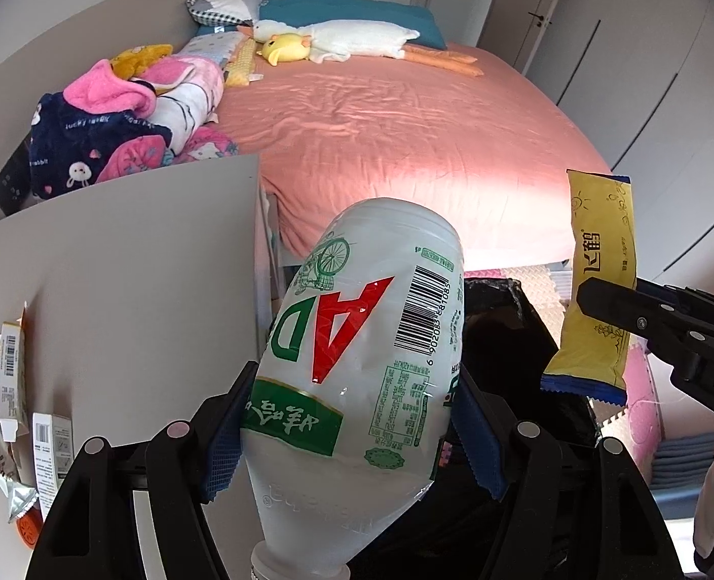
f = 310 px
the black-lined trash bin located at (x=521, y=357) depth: 374 mm
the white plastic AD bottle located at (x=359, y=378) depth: 89 mm
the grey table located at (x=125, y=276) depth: 216 mm
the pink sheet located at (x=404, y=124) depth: 870 mm
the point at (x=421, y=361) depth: 91 mm
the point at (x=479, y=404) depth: 84 mm
